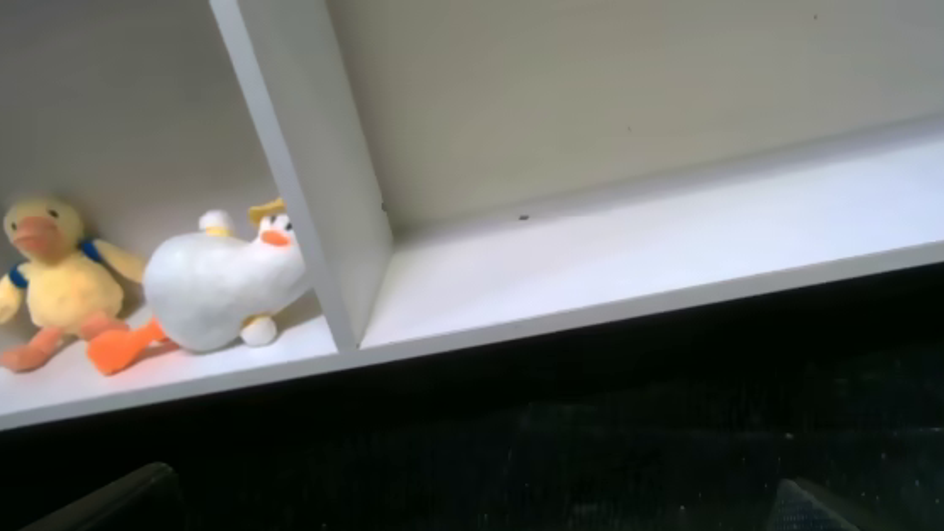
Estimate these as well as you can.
Measured sideways from the fingers, the position of the yellow plush duck at (71, 288) is 11.5 inches to the left.
To be level with the white plush duck at (222, 281), the gripper must still advance 8.9 inches.
In the photo, the white plush duck at (222, 281) is found to the left of the gripper.
In the gripper's forward direction, the gap from the tips to the yellow plush duck at (71, 288) measures 11.8 inches.
